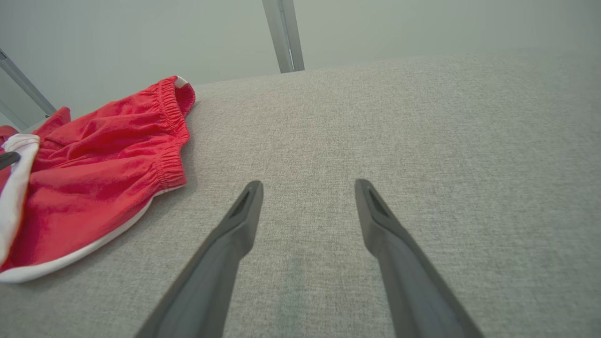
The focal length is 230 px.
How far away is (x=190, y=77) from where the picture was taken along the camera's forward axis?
0.723 metres

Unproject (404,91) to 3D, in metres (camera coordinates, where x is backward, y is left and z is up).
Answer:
(-0.250, -0.114, 0.084)

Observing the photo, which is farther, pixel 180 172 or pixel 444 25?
pixel 444 25

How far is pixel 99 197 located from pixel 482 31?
0.779 meters

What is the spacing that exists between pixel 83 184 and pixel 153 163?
0.070 meters

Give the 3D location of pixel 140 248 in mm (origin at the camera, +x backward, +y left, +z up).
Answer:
(-163, 115, -57)

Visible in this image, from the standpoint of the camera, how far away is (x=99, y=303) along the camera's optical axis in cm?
14.3

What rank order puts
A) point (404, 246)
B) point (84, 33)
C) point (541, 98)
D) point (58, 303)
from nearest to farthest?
1. point (404, 246)
2. point (58, 303)
3. point (541, 98)
4. point (84, 33)

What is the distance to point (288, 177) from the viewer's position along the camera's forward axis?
0.184 metres

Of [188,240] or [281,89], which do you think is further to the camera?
[281,89]

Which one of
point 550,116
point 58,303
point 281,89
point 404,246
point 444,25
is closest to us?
point 404,246

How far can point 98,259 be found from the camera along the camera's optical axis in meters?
0.164

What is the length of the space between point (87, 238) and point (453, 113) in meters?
0.310

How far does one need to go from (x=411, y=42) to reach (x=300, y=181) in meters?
0.588

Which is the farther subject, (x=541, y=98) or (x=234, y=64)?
(x=234, y=64)

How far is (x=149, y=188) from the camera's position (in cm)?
17.0

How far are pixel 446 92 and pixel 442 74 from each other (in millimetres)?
47

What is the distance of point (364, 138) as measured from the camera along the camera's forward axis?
0.662 ft

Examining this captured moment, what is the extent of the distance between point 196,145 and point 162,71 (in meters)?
0.651

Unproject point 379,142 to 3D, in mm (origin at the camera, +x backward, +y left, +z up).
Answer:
(-195, -66, 22)

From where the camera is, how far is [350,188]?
167mm

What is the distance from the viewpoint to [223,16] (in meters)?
0.591

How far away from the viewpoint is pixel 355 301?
119mm
